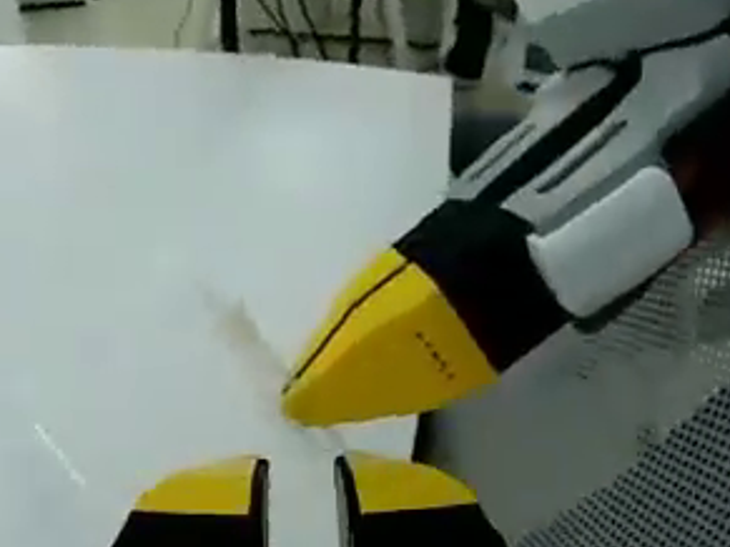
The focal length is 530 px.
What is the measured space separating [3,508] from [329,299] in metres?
0.268

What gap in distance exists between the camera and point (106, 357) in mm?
342

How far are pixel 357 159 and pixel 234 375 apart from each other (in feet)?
0.795

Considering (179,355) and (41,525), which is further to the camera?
(179,355)

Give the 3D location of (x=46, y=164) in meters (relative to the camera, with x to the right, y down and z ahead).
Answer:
(-0.360, -0.118, 0.516)

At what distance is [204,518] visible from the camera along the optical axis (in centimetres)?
8.1

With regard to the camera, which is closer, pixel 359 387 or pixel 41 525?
pixel 359 387

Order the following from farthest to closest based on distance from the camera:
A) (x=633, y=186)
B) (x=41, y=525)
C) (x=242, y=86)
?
1. (x=242, y=86)
2. (x=41, y=525)
3. (x=633, y=186)

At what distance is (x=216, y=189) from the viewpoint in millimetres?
466

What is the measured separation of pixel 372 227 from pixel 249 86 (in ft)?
0.962

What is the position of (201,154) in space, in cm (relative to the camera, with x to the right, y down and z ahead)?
(-16.4, -11.9, 50.8)

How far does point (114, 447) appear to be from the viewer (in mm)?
296

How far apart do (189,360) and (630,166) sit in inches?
12.36

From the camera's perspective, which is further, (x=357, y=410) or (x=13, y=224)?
(x=13, y=224)

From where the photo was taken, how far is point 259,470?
100 millimetres

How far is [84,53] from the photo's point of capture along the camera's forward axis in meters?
0.739

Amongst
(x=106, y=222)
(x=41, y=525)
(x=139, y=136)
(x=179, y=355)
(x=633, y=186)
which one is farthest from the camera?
(x=139, y=136)

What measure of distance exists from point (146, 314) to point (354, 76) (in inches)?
15.13

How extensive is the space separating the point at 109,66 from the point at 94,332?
1.710ft

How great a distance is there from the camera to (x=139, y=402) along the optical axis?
0.319 m

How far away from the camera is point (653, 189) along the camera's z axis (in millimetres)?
88

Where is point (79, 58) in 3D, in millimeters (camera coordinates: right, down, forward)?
(-465, -347, 728)

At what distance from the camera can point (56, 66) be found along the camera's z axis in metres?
0.717
